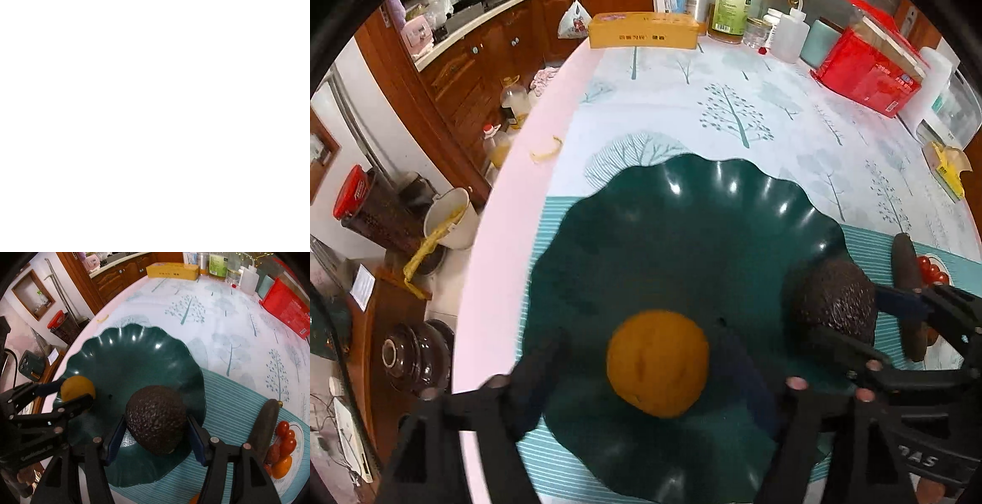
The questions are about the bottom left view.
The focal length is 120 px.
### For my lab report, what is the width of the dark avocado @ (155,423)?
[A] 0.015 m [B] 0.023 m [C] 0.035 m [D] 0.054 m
D

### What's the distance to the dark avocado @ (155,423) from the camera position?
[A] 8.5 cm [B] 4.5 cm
A

